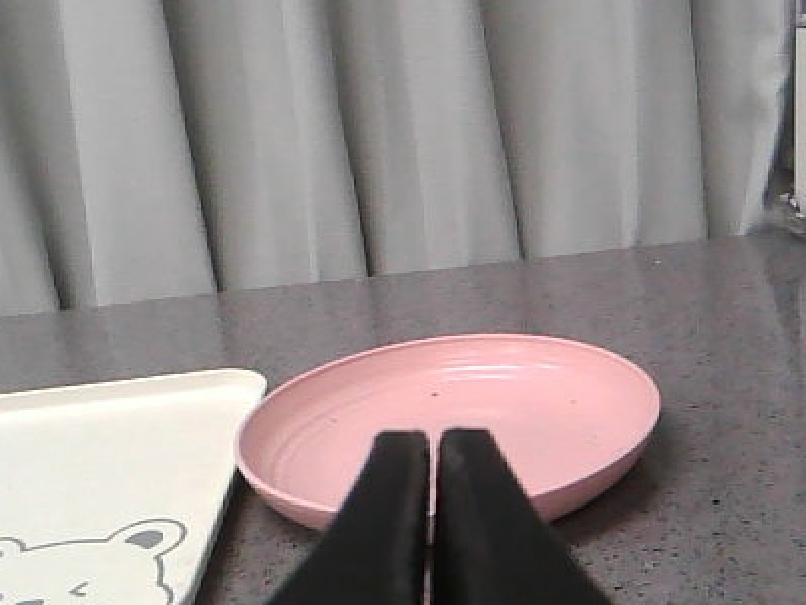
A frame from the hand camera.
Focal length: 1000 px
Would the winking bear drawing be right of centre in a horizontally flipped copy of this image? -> yes
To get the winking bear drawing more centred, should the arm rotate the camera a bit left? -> yes
